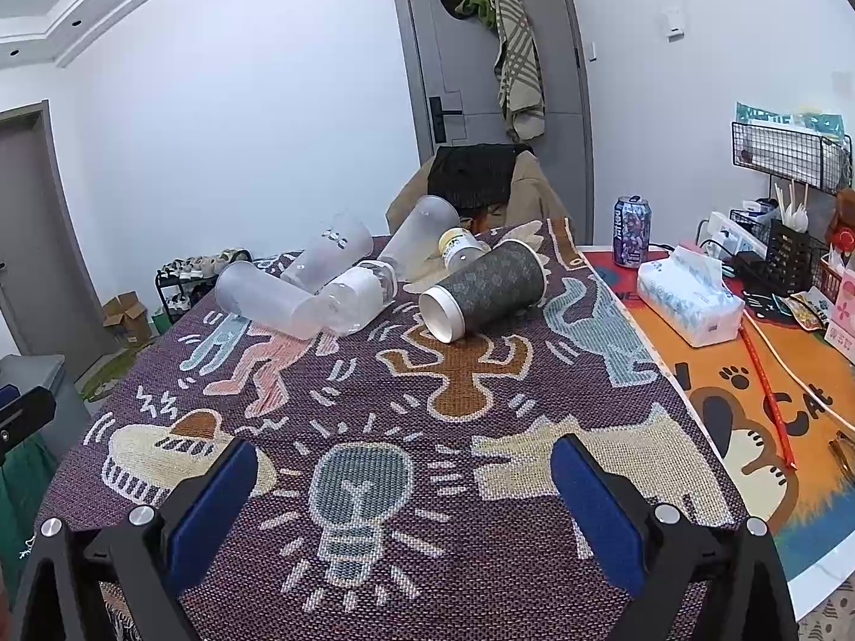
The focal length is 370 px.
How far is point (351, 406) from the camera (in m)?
0.341
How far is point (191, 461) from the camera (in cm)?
29.1
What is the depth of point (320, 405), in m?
0.347
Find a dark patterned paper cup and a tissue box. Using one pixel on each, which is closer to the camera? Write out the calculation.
Dark patterned paper cup: pixel (487, 292), depth: about 38.5 cm
Tissue box: pixel (687, 294), depth: about 33.4 cm
Comparison: 33.4 < 38.5
Closer: tissue box
